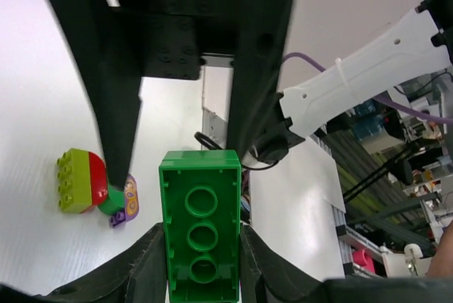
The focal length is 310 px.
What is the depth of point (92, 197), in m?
0.333
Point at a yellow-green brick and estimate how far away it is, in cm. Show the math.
Pixel: (73, 175)
Edge pixels: (72, 149), (75, 212)
Span in the image = sqrt((75 - 72)**2 + (212 - 149)**2) = 63 px
Physical span ~ 6.8 cm
Depth = focal length * physical span / span in the image = 310 * 6.8 / 63 = 33.5 cm
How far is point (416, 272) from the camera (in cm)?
98.0
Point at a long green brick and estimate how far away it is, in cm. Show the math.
Pixel: (199, 180)
Edge pixels: (165, 234), (239, 232)
Span in the image = sqrt((239 - 165)**2 + (234 - 232)**2) = 74 px
Physical span ~ 3.1 cm
Depth = focal length * physical span / span in the image = 310 * 3.1 / 74 = 13.0 cm
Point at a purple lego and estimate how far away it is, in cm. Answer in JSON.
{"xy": [117, 219], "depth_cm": 36.3}
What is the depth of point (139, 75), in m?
0.193
